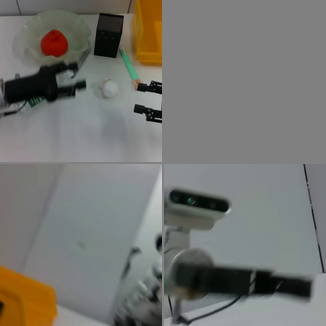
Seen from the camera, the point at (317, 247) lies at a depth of 102 cm.
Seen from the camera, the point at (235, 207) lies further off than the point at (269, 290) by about 48 cm.
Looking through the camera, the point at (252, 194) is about 94 cm away.
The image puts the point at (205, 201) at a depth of 48 cm.
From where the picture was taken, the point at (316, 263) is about 102 cm away.
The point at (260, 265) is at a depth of 97 cm.
